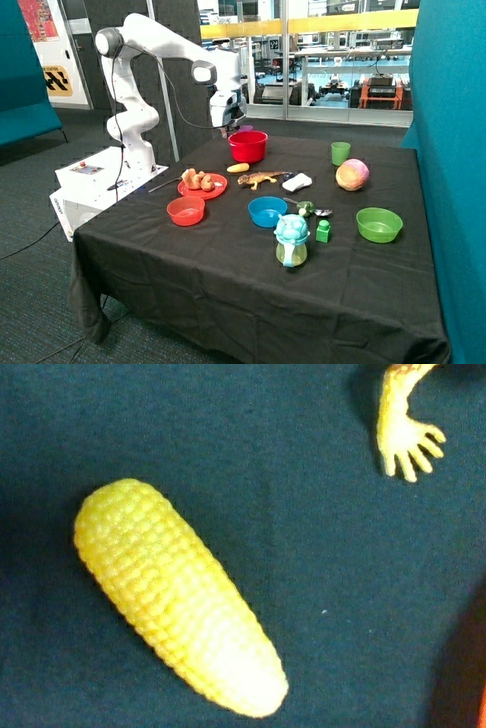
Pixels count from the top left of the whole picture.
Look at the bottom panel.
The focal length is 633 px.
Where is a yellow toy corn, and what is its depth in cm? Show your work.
Position in the image: (180, 595)
Opposite edges: (142, 635), (224, 570)
Apparent span = √((224 − 142)² + (635 − 570)²) = 105 px
Real span ≈ 3.4 cm
Depth = focal length × real span ÷ apparent span = 633 × 3.4 ÷ 105 = 20.5 cm
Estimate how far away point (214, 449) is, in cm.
22.8
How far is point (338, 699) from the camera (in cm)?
22.8
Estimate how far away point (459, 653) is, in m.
0.227
